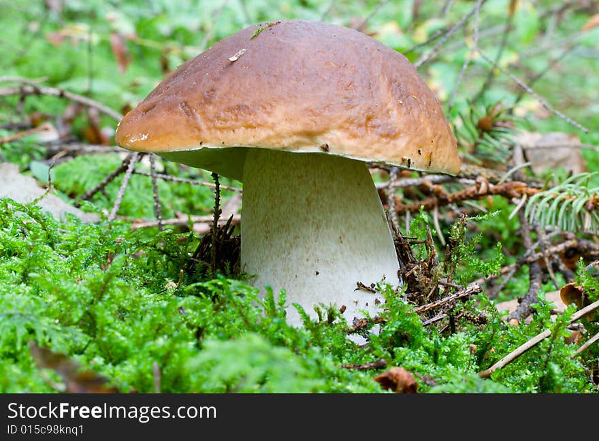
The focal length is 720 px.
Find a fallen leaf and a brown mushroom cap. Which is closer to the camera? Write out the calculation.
Fallen leaf: at (71, 371), depth ≈ 20.3 cm
Brown mushroom cap: at (293, 102), depth ≈ 24.0 cm
Compare the depths: 20.3 < 24.0
Closer to the camera: fallen leaf
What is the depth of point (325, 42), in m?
0.261
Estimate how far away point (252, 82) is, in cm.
24.6
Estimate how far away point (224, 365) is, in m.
0.181
